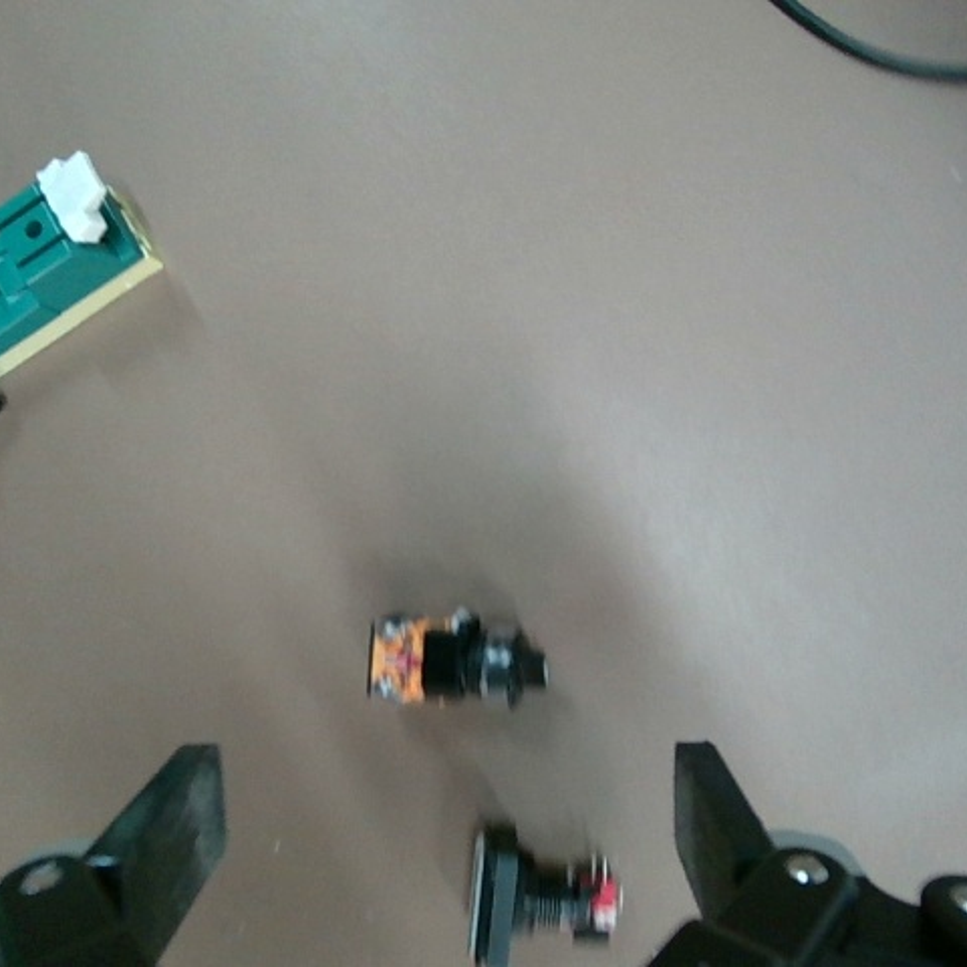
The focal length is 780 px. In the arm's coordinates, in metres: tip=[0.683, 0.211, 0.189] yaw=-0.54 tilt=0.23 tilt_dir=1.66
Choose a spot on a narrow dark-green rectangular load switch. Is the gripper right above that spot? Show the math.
Narrow dark-green rectangular load switch: at (69, 250)
Spot straight below the gripper: (524, 653)
Error right in the picture ≈ -0.202 m
Error up in the picture ≈ 0.182 m
Picture right, in the arm's axes = (cos(yaw), sin(yaw)) = (cos(-0.54), sin(-0.54)) = (0.858, -0.514)
Picture up, in the arm's axes = (-sin(yaw), cos(yaw)) = (0.514, 0.858)
Move = error right · picture right + error up · picture up = -0.202 · (0.858, -0.514) + 0.182 · (0.514, 0.858) = (-0.080, 0.260) m
Goal = tip + move = (0.683, 0.211) + (-0.080, 0.260) = (0.603, 0.471) m
Distance to move = √((-0.080)² + 0.260²) = 0.272 m
Lined up (within 0.02 m)? 0.272 ≥ 0.02, so no
